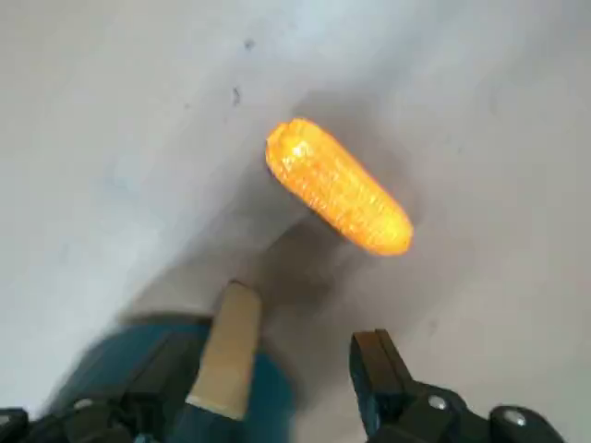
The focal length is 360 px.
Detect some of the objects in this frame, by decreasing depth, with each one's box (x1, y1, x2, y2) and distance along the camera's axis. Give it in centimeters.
1. yellow corn cob: [266, 118, 413, 255], 22.6 cm
2. beige wooden block: [187, 282, 261, 420], 21.8 cm

